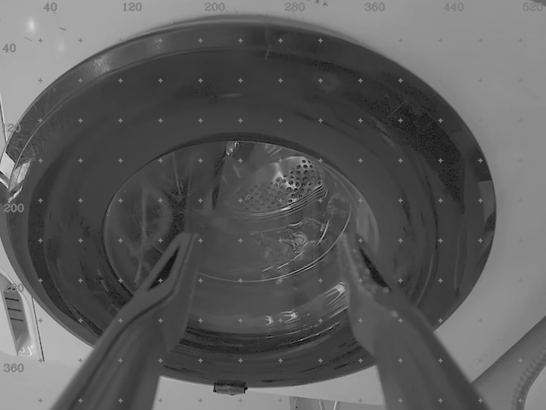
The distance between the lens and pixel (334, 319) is 18.0 inches.
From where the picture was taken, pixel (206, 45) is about 9.5 inches away.
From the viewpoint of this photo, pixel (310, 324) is 18.8 inches away.
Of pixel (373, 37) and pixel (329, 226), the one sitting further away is pixel (329, 226).
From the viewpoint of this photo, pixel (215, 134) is 11.1 inches away.
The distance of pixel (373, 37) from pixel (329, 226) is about 8.7 inches.
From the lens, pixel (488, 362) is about 21.9 inches away.
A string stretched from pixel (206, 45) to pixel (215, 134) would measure 2.6 inches.
